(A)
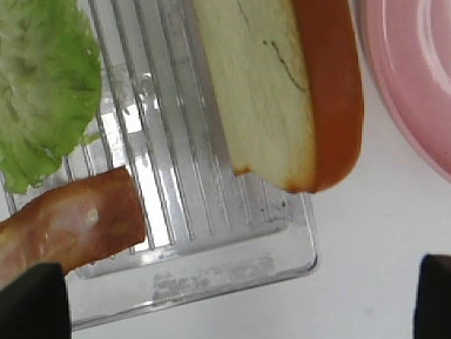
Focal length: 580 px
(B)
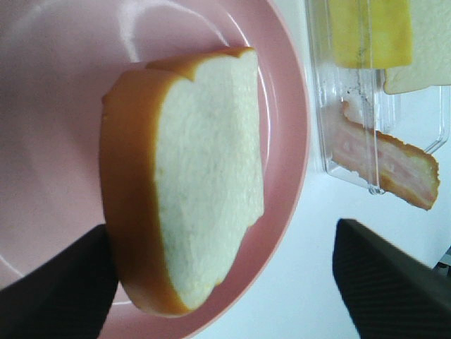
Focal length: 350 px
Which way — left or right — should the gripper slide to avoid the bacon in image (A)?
right

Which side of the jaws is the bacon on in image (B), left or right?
right

